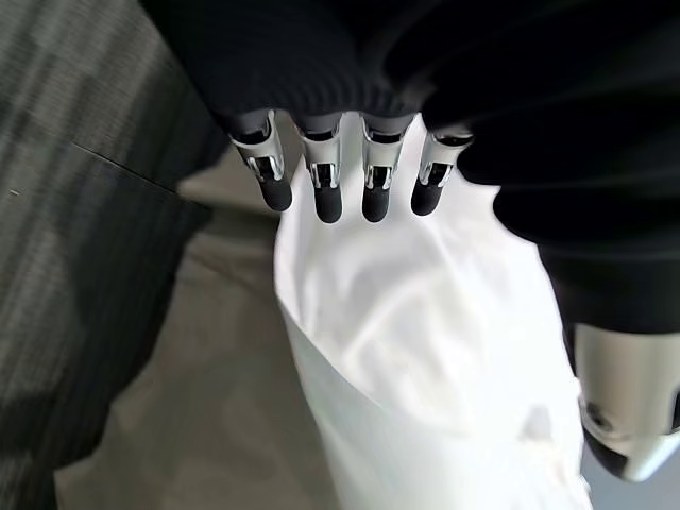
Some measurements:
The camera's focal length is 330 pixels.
**Question:** Depth reading at point [404, 124]? Reply in plain English.
**Answer:** Point [404, 124] sits about 0.10 meters away.

**Question:** In this picture, how far from the camera is point [635, 395]? Reply in plain English.
**Answer:** Point [635, 395] sits about 0.06 meters away.

**Question:** Tell me the distance from the camera to point [97, 158]. Reply in plain English.
**Answer:** About 0.50 meters.

**Question:** From where the camera sits, does point [368, 128] lie nearer than point [316, 118]? (Y/N)
**Answer:** N

**Question:** closest to cam between point [255, 105] and point [353, 444]? Reply in plain English.
**Answer:** Looks like point [255, 105].

